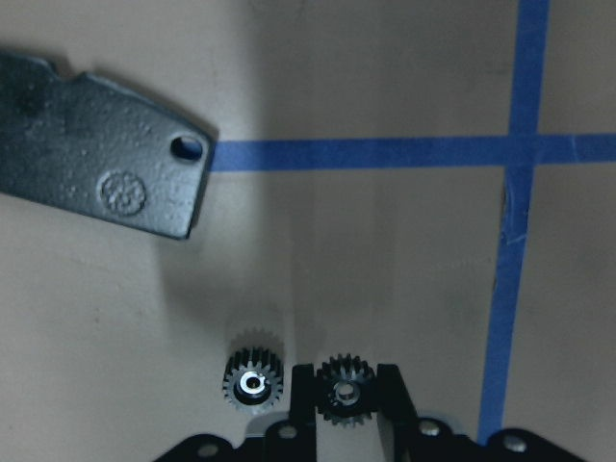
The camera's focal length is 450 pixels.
- how to center the jaws on the bearing gear near x=253, y=372? left or right, up or down, how much
[A] left 0.033 meters / up 0.008 meters [B] right 0.033 meters / up 0.008 meters
- A
